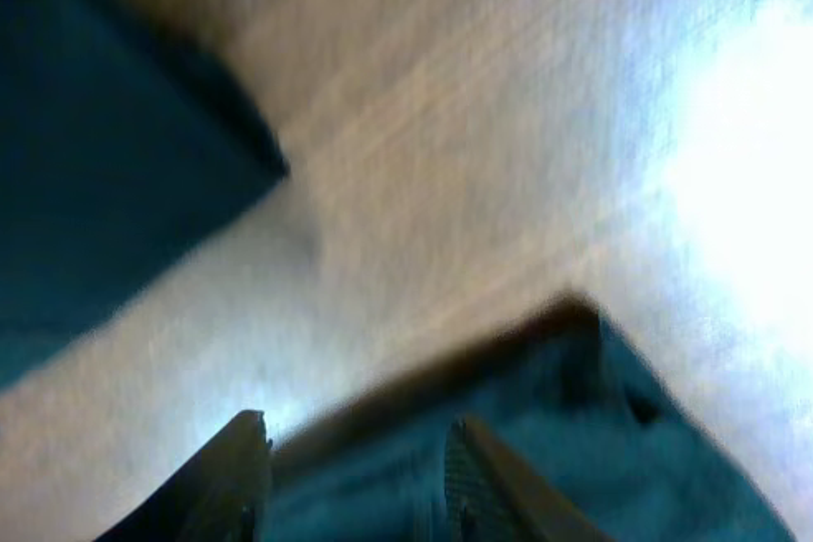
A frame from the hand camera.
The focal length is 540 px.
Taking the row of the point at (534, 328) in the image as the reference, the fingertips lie below it.
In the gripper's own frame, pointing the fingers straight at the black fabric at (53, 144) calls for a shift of 7.3 cm to the left and 3.9 cm up.
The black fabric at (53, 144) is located 9.9 cm from the end effector's fingertips.
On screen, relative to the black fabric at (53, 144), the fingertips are lower.
